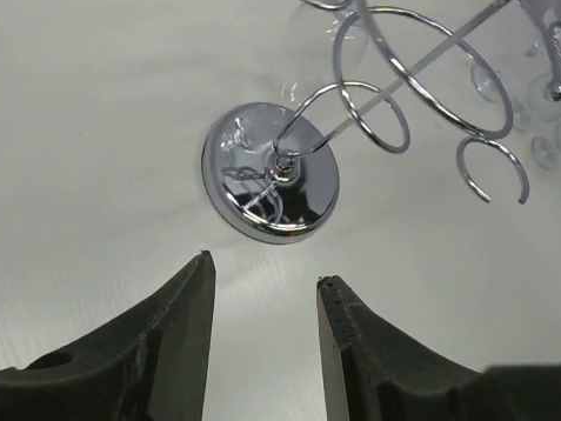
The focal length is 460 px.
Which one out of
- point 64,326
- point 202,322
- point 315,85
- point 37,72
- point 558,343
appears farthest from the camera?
point 558,343

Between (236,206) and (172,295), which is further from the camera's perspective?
(236,206)

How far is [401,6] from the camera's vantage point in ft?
2.184

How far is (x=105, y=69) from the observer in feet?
1.398

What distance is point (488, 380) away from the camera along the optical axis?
0.126ft

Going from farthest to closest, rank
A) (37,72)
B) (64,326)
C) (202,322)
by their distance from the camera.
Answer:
1. (37,72)
2. (64,326)
3. (202,322)

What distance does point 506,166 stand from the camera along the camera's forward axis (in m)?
0.661

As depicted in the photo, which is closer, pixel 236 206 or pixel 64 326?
pixel 64 326

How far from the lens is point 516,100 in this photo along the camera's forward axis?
0.729 m

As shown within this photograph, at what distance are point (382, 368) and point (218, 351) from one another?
13.16 inches

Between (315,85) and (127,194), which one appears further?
(315,85)

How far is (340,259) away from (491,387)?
442mm

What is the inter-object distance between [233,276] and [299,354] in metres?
0.095

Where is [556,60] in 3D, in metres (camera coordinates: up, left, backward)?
(0.259, -0.479, -0.791)

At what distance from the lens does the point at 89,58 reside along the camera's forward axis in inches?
16.67

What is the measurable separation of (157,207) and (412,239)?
0.960 ft

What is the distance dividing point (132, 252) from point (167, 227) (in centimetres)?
3.8

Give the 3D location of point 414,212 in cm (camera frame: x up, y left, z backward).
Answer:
(-0.2, -16.0, -54.7)

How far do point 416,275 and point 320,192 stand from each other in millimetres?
155

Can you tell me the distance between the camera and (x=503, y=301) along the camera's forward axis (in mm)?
569

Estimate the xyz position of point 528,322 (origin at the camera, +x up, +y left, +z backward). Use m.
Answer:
(-0.145, -0.320, -0.579)

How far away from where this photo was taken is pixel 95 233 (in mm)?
376

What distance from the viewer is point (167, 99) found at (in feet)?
1.462
